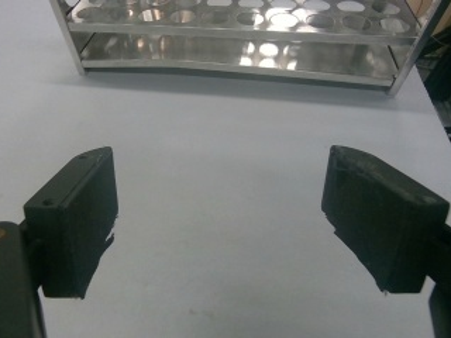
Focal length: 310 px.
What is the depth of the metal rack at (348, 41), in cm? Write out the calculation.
Real span ≈ 23.9 cm
Edges: (69, 47), (422, 47)
Span in pixels = 422 - 69 = 353 px
Depth = focal length · real span / span in pixels = 310 · 23.9 / 353 = 21.0 cm
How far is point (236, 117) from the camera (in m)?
0.211
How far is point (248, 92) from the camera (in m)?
0.227
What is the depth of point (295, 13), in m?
0.194
